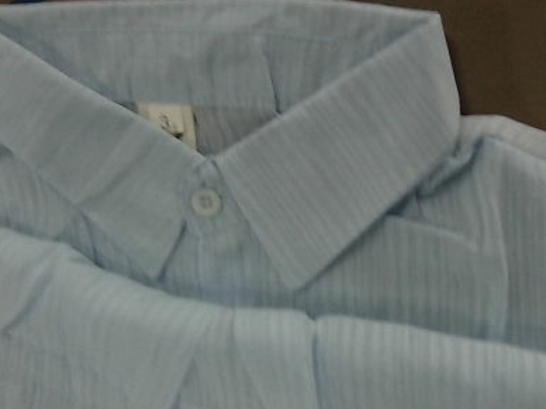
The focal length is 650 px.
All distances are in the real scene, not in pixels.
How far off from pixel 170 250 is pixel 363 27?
127 mm

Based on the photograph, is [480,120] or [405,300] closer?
[480,120]

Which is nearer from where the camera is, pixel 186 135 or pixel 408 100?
pixel 408 100

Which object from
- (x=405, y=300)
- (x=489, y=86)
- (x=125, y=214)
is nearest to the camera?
(x=489, y=86)

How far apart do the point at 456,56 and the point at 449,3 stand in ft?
0.063

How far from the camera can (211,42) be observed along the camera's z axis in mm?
257

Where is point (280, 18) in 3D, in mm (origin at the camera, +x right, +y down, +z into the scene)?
(3, -72, 250)

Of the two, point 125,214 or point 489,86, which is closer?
point 489,86

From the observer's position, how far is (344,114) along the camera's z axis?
0.252 metres

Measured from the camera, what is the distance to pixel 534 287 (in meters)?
0.245

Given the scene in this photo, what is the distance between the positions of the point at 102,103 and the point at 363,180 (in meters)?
0.115

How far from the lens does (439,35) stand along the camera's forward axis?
235mm

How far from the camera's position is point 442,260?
0.253m

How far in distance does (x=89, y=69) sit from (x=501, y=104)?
0.549ft

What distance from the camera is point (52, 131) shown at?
0.290 meters

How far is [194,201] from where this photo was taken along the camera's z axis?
0.279 m

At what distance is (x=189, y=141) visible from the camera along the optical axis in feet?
0.900

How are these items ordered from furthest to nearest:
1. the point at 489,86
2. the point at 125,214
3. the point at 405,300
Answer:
the point at 125,214 > the point at 405,300 > the point at 489,86

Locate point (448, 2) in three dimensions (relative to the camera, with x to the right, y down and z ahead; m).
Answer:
(0.064, -0.074, 0.232)

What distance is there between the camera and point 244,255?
27.9cm

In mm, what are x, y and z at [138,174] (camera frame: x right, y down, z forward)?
(-58, -13, 284)

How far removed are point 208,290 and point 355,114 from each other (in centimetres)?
10.2

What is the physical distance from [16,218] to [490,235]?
0.211 m
